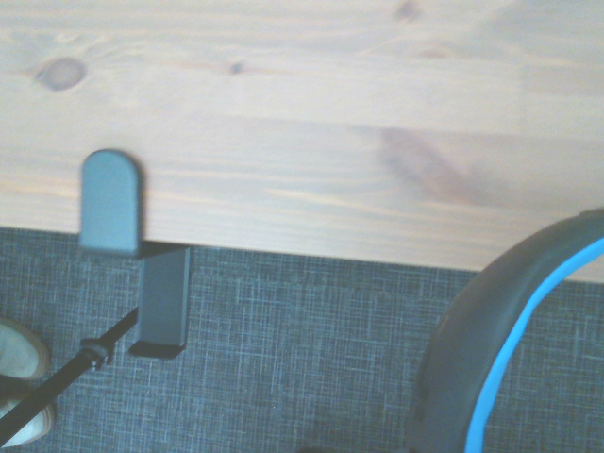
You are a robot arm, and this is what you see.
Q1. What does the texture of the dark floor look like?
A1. It has a woven, crosshatched look with fine lighter threads running through dark blue-grey.

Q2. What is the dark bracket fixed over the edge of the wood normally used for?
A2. Hanging things from a table edge

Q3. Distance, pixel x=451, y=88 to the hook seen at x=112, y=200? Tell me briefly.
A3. I'd say 23 centimetres.

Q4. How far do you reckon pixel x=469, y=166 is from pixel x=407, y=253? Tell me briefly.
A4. ~7 centimetres

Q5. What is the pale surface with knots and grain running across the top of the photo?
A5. A wooden tabletop

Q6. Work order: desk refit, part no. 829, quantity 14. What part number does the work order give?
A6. 829

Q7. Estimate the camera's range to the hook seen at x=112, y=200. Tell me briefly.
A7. It's roughly 39 centimetres from the lens.

